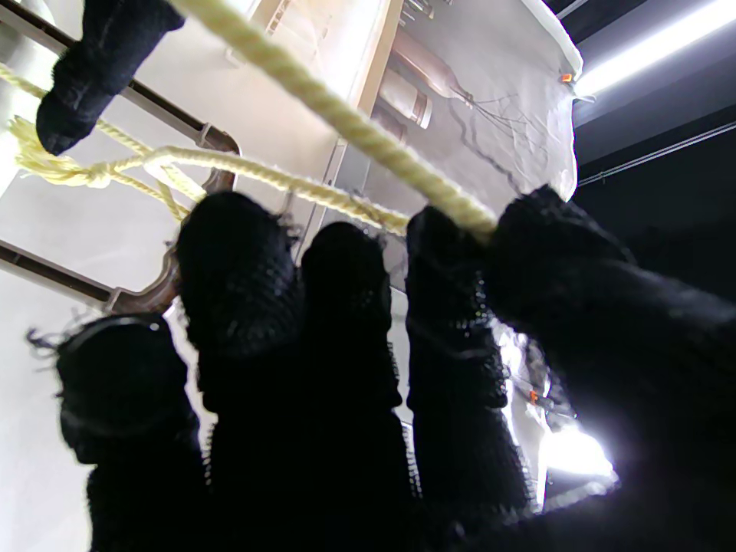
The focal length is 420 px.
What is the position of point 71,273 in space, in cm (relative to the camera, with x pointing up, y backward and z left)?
(0.1, -18.1, 13.8)

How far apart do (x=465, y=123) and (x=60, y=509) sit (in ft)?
2.676

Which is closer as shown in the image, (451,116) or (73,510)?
(73,510)

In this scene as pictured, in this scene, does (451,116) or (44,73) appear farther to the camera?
(451,116)

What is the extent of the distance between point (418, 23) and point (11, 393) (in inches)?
32.72

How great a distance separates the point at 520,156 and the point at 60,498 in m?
0.888

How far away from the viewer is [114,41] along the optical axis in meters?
0.126

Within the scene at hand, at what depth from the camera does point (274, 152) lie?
1.831 feet

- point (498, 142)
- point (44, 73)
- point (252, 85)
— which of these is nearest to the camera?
point (44, 73)

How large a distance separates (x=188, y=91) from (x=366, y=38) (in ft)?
1.095

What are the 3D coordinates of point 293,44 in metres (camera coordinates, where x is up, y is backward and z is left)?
(0.348, -0.626, 0.114)

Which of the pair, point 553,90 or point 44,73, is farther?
point 553,90

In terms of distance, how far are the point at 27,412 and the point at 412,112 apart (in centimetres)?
67.9

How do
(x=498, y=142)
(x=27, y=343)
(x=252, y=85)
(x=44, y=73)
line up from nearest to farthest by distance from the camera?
(x=44, y=73) < (x=27, y=343) < (x=252, y=85) < (x=498, y=142)

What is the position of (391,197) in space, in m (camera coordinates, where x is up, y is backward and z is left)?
(0.116, -0.632, -0.032)

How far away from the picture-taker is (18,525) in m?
0.371

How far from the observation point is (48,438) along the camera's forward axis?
396 millimetres

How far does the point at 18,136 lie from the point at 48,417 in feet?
1.072

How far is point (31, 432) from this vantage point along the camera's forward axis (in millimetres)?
387

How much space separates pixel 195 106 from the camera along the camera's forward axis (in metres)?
0.522

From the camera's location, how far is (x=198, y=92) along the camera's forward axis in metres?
0.528

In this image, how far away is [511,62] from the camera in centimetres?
89.8

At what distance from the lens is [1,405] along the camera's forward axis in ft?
1.217
